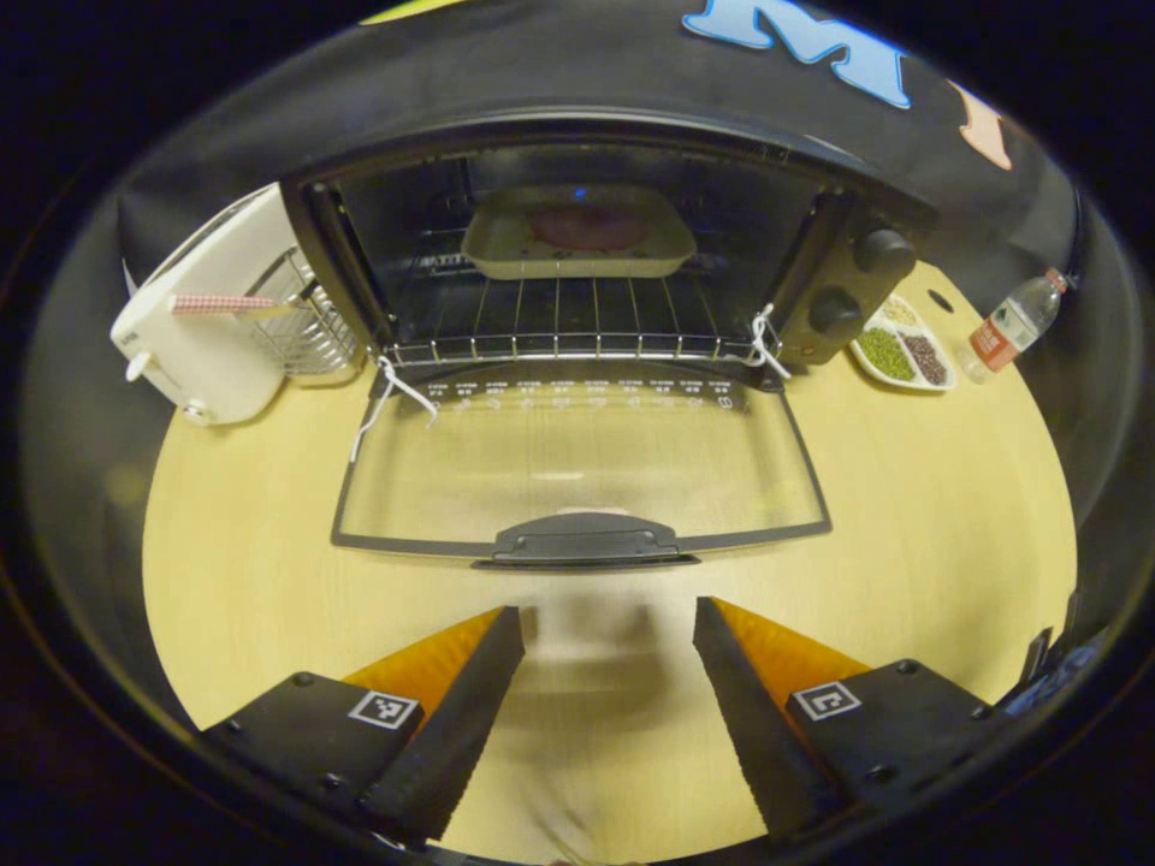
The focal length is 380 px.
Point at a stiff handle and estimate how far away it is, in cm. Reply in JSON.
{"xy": [587, 538], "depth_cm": 19.4}
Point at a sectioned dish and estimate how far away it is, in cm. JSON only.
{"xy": [904, 349], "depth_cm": 29.2}
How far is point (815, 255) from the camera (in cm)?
16.7
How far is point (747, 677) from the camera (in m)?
0.082
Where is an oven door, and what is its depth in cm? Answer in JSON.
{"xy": [581, 468], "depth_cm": 23.6}
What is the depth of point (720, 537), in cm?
19.8
